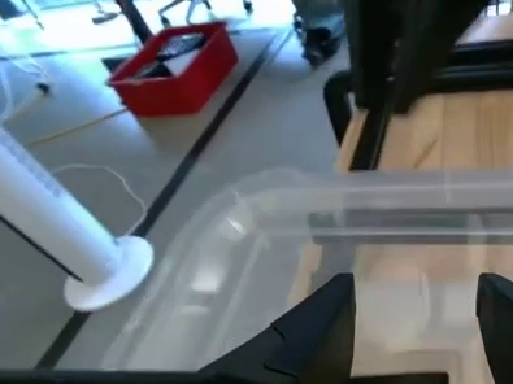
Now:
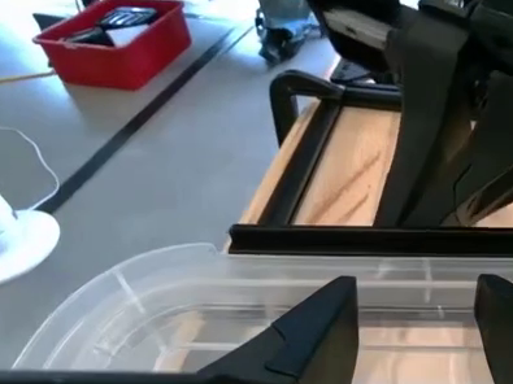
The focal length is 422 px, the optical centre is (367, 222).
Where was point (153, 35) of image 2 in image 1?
[204, 58]
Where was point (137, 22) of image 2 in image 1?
[188, 49]
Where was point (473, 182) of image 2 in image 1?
moved
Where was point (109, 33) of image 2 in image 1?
[166, 63]
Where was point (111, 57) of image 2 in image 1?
[171, 86]
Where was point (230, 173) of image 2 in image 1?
hidden
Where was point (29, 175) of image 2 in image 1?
[120, 205]
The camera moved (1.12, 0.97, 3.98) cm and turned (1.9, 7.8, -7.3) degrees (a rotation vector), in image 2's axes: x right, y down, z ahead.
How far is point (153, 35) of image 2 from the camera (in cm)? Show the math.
Same point in image 1: (204, 58)
Lens distortion: small
With the camera's turn undone = (204, 58) rotated by (-1.9, -7.8, 7.3) degrees = (160, 40)
Shift in x = 160 − 153 = 7 px, too small to triangulate
Depth ≈ 175.4 cm
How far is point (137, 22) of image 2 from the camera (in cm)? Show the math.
Same point in image 1: (188, 49)
Lens distortion: small
With the camera's turn undone = (188, 49) rotated by (-1.9, -7.8, 7.3) degrees = (144, 28)
Shift in x = 144 − 137 = 7 px, too small to triangulate
Depth ≈ 180.0 cm
